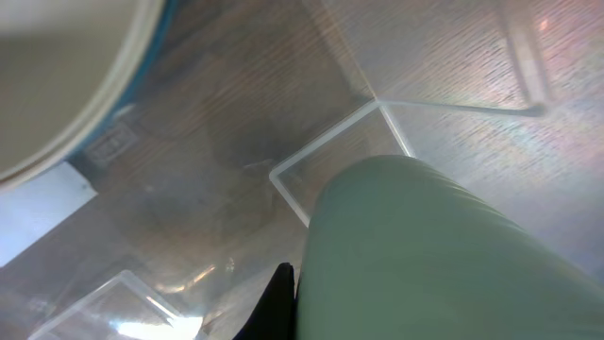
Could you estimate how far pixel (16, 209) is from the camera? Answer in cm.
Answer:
15.9
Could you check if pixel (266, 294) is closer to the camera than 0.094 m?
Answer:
yes
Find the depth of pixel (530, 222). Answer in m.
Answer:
0.205
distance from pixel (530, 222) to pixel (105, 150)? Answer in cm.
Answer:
26.4
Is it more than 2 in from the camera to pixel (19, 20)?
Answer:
yes
